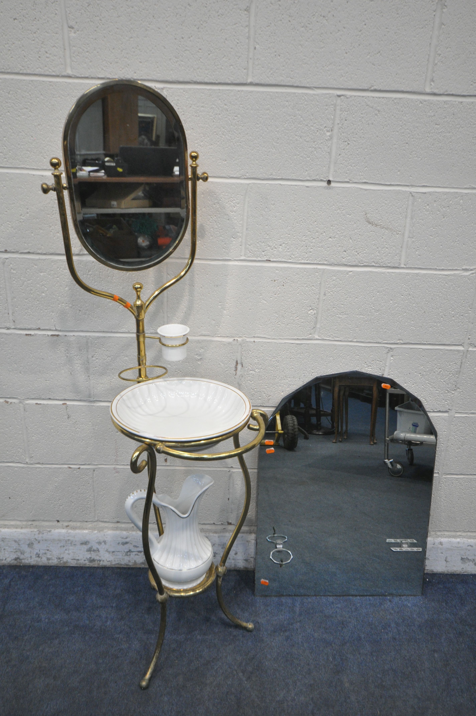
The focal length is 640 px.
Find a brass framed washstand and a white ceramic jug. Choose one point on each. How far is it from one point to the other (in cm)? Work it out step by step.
Brass framed washstand: at (132, 239), depth ≈ 165.8 cm
White ceramic jug: at (179, 535), depth ≈ 173.8 cm
Offset across the image ≈ 79.9 cm
Depth offset = 173.8 - 165.8 = 8.0 cm
Total distance = √(offset across the image² + depth offset²) = √(79.9² + 8.0²) = 80.3 cm
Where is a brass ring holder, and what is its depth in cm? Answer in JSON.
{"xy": [190, 589], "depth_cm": 176.9}
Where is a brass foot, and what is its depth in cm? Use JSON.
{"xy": [159, 641], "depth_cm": 175.3}
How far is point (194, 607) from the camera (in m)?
1.965
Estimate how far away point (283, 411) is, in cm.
192.7
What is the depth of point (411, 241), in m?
1.772
